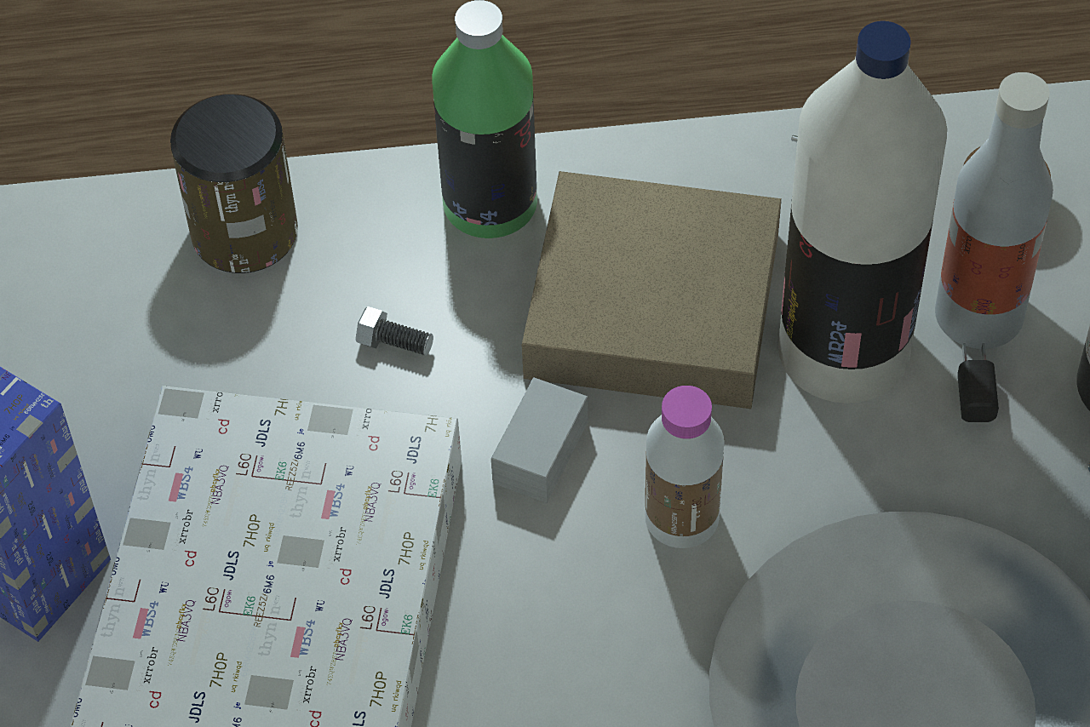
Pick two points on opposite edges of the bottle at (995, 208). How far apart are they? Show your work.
True size ~ 5.9 cm
Edge pixels: (954, 201), (1047, 219)
Size in the image = sqrt((1047 - 954)**2 + (219 - 201)**2) = 95 px
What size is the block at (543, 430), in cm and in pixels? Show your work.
True size ~ 7.4 cm
Edge pixels: (513, 490), (565, 389)
Size in the image = sqrt((565 - 513)**2 + (490 - 389)**2) = 114 px
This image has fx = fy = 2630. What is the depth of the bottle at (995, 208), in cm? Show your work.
Depth = focal length * true size / size in the image = 2630 * 5.9 / 95 = 163.3 cm
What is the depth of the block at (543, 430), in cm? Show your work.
Depth = focal length * true size / size in the image = 2630 * 7.4 / 114 = 170.7 cm
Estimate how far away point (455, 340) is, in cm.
176.4
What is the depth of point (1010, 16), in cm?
307.9
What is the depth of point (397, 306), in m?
1.78
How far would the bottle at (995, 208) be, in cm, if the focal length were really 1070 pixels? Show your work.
Depth = focal length * true size / size in the image = 1070 * 5.9 / 95 = 66.5 cm
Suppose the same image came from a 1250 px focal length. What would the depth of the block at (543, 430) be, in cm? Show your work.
Depth = focal length * true size / size in the image = 1250 * 7.4 / 114 = 81.1 cm
